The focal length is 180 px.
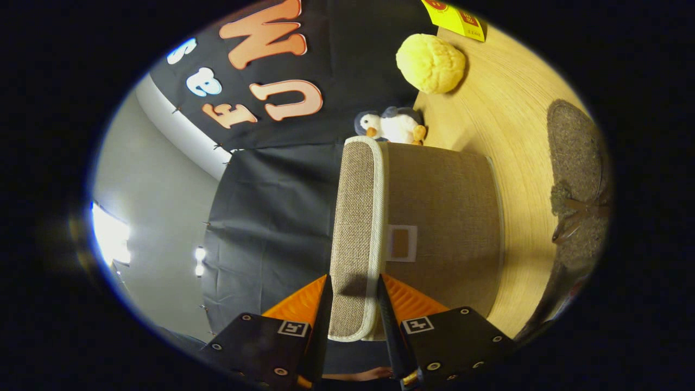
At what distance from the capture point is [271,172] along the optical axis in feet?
3.484

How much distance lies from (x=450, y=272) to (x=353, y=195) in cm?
12.8

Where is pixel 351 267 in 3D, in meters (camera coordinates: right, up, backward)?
(-0.001, -0.057, -0.129)

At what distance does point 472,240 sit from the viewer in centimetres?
15.3

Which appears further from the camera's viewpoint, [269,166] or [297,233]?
[269,166]

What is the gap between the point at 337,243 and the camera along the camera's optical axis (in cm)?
13.6

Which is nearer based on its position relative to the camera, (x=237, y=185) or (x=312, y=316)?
(x=312, y=316)

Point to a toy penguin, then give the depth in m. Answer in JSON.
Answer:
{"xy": [393, 126], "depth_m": 0.454}

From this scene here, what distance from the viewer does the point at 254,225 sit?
924 mm

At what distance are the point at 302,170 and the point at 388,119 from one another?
2.351ft

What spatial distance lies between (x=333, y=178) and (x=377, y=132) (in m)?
0.549

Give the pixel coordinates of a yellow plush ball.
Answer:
(431, 62)

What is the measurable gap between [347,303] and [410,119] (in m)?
0.504

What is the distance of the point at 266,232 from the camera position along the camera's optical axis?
2.955 ft

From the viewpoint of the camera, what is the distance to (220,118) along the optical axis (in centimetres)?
74.3

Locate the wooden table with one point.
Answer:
(516, 125)

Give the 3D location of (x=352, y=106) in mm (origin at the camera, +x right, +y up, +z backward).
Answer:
(-3, 503, -701)

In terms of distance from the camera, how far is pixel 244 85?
504mm

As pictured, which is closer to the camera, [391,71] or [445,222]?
[445,222]

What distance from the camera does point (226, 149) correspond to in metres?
1.214
